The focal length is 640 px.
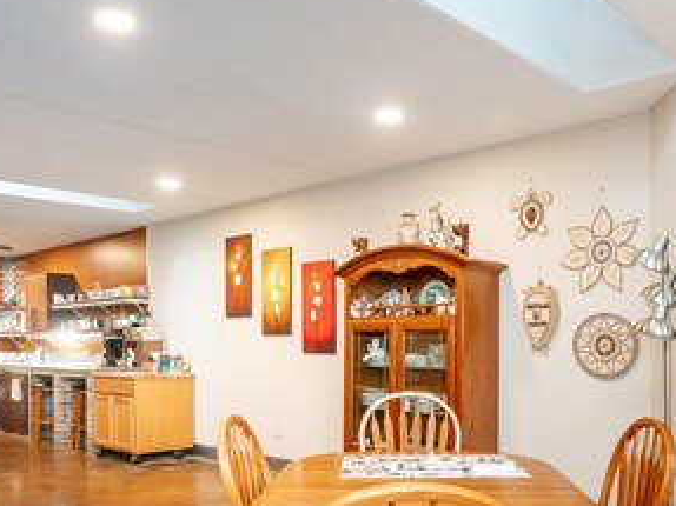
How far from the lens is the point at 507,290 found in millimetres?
4323

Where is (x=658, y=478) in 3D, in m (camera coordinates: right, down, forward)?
(1.00, 0.71, 1.85)

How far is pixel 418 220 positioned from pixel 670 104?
1.93m

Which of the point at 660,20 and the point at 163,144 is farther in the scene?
the point at 163,144

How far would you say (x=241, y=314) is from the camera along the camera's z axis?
6.23 m

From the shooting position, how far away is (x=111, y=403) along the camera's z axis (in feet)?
21.1

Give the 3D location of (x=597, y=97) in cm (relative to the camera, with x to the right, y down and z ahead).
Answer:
(144, -84, 356)

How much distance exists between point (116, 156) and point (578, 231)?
328cm

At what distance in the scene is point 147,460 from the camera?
20.4 feet

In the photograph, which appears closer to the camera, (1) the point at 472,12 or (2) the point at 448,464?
(2) the point at 448,464

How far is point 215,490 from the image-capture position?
490cm

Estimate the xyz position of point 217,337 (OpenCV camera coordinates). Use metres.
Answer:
(-1.19, 0.89, 6.47)

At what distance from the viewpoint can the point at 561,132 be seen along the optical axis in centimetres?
416

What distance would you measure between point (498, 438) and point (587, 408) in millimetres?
666

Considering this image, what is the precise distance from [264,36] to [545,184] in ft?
7.08

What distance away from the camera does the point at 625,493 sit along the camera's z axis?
2048 millimetres

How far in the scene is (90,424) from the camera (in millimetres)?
6822

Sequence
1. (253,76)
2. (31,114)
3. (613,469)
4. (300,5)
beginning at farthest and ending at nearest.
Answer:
(31,114) > (253,76) > (300,5) > (613,469)

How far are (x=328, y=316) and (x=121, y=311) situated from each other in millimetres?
3461

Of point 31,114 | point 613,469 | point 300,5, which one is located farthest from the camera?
point 31,114

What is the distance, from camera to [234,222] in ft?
21.2

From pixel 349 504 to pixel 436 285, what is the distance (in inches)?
131

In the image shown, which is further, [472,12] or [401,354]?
[401,354]
